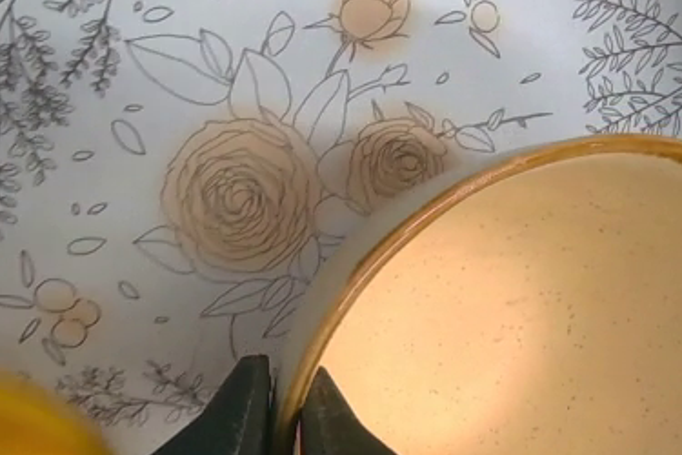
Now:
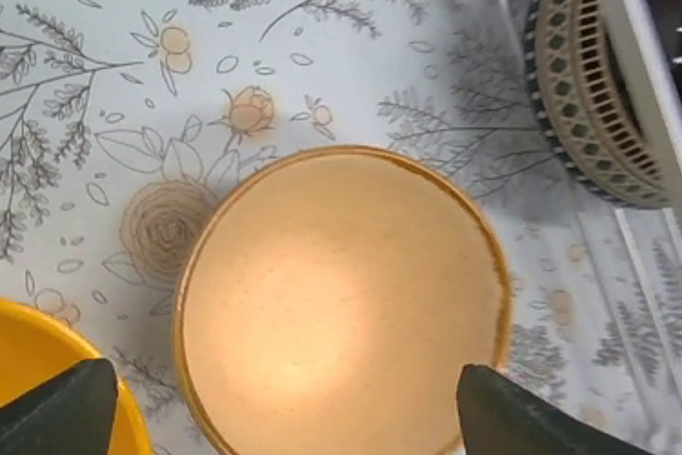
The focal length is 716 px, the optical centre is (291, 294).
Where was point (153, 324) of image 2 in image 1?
[206, 331]
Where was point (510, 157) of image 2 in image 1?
out of view
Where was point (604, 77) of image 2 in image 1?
out of view
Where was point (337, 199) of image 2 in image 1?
[511, 190]
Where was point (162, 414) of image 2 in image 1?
hidden
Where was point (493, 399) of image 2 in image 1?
on the gripper
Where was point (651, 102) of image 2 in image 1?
out of view
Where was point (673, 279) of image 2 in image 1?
out of view
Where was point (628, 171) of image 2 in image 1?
out of view
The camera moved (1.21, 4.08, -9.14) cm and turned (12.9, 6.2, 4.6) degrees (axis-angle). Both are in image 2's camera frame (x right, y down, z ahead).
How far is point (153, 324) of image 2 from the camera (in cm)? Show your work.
In image 1: (206, 331)
Lens distortion: small
With the camera's turn undone = (206, 331) rotated by (-12.9, -6.2, -4.6) degrees = (131, 510)
Disparity in y = 510 - 324 = 186 px
Pixels from centre = 510 - 294 = 216 px
Depth = (focal length * move down - pixels from centre * move ahead) / disparity = (716 * 4.08 - 216 * (-9.14)) / 186 = (2921.28 - (-1974.24)) / 186 = 4895.52 / 186 = 26.3 cm
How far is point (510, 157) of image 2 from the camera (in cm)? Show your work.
In image 1: out of view, so can't triangulate
Depth by eye ≈ 31.6 cm
